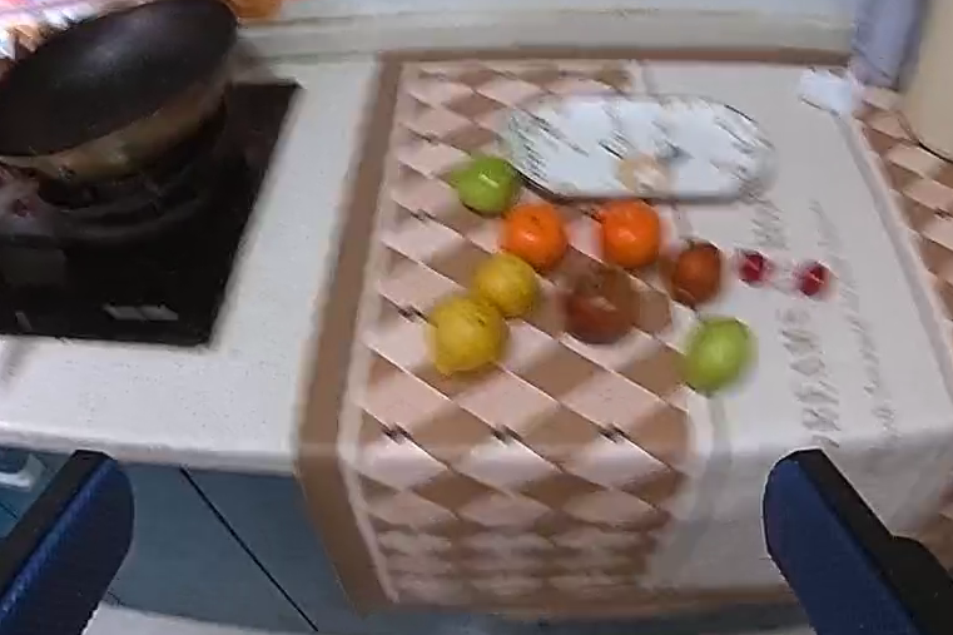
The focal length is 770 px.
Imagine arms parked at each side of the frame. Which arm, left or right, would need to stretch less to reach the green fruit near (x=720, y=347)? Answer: right
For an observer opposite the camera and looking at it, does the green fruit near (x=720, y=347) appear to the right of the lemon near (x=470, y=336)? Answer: no
